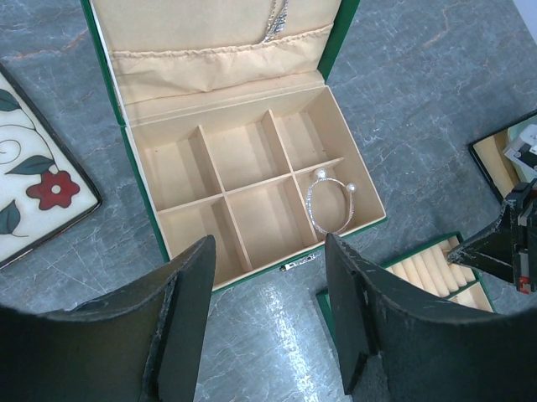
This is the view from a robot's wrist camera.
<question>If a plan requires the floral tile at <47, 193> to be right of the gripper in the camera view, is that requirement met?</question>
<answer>no</answer>
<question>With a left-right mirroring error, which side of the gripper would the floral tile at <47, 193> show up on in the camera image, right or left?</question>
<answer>right</answer>
